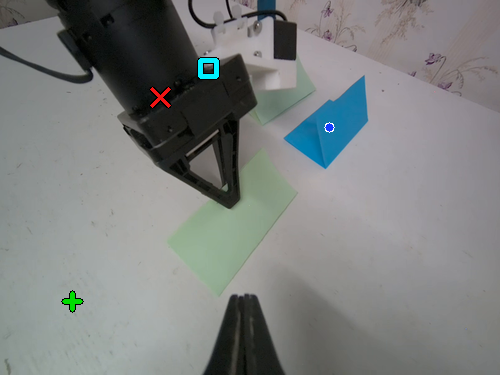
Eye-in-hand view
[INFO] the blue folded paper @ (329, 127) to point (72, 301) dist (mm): 277
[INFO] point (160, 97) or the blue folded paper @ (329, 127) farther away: blue folded paper @ (329, 127)
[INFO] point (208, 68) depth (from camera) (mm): 125
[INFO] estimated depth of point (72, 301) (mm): 144
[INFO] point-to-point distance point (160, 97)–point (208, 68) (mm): 33
